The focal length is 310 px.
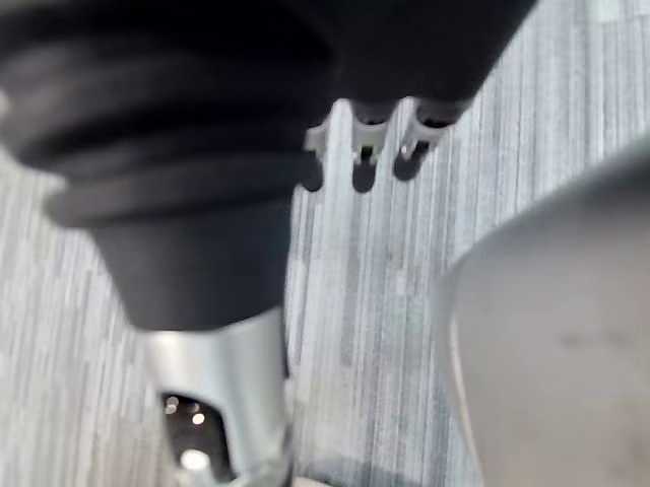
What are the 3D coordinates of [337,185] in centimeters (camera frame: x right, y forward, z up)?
(5.0, 72.6, 16.6)

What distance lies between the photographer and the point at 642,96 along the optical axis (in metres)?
0.477

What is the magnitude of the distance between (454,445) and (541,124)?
0.585m

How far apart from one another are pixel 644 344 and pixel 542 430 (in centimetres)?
4.9

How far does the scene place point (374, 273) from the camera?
645 mm

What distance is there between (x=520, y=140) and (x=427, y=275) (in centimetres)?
29.5

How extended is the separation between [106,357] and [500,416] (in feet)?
4.285

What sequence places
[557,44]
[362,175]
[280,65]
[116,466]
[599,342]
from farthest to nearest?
[116,466] → [557,44] → [362,175] → [599,342] → [280,65]

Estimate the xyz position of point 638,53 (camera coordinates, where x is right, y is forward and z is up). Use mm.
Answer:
(537, 488, 337)

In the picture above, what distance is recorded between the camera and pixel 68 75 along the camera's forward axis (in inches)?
1.48

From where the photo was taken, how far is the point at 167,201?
4.4 centimetres

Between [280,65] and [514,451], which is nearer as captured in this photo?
[280,65]

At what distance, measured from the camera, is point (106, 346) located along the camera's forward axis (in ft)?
3.630

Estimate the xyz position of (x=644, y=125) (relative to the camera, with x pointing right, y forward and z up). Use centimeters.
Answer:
(51.9, 47.1, 20.6)

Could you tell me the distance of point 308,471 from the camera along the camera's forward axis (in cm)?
64.2

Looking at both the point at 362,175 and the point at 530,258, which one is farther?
the point at 362,175

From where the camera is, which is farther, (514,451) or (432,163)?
(432,163)

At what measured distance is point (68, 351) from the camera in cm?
123.6

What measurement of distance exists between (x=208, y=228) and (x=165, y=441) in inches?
41.74

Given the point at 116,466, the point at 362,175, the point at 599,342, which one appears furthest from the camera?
the point at 116,466

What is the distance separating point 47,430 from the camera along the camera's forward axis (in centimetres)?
122.5

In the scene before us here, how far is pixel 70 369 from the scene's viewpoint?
1.208 m

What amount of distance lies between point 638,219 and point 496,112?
0.582 metres
